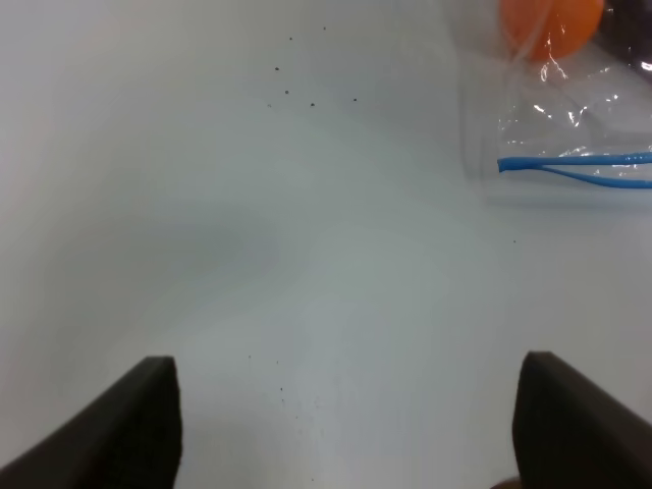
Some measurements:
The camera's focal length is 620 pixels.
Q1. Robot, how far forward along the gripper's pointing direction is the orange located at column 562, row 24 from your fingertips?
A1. To be level with the orange located at column 562, row 24, the gripper must still advance 15.9 inches.

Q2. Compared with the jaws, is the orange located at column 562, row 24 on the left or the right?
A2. Relative to my fingers, the orange located at column 562, row 24 is on my right.

